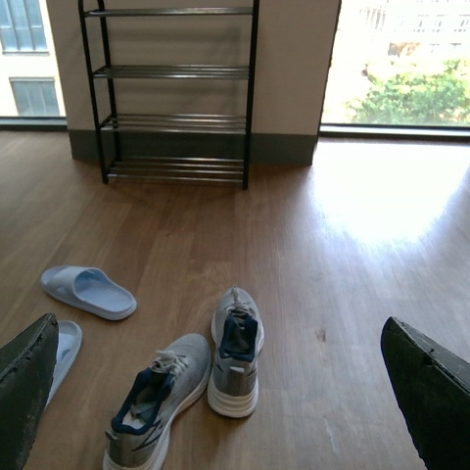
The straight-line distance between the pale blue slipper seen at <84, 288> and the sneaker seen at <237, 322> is 13.8 in.
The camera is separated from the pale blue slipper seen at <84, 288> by 32.3 in.
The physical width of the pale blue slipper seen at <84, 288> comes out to 3.6 in.
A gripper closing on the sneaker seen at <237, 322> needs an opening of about 2.6 in.
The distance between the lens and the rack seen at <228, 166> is 58.1 in.
